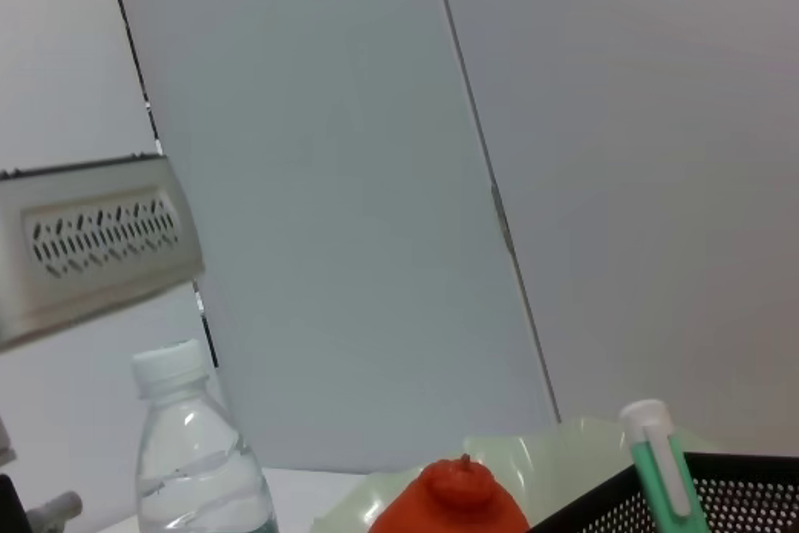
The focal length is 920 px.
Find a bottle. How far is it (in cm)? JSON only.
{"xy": [199, 480], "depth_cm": 41.1}
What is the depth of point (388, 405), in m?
0.77
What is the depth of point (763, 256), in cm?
51.5
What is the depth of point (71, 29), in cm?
92.5
